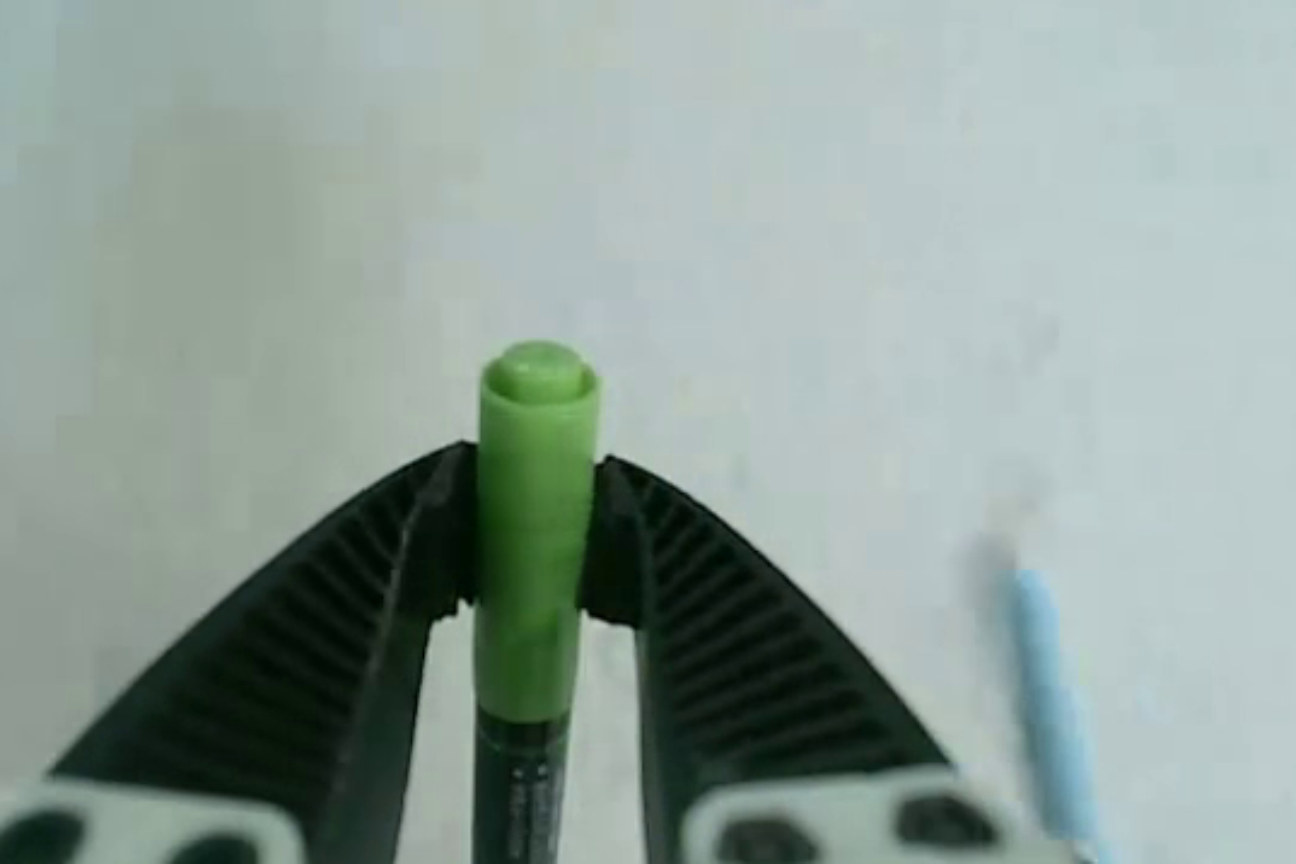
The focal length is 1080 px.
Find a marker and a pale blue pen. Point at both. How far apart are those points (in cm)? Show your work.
Marker: at (539, 421), depth ≈ 12.0 cm
Pale blue pen: at (1048, 710), depth ≈ 28.9 cm
Difference in the image plane ≈ 15.6 cm
Depth difference = 28.9 - 12.0 = 16.9 cm
Straight-line distance = √(difference in the image plane² + depth difference²) = √(15.6² + 16.9²) = 23.0 cm
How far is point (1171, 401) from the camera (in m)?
0.302
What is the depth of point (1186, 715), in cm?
28.7
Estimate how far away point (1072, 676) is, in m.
0.291
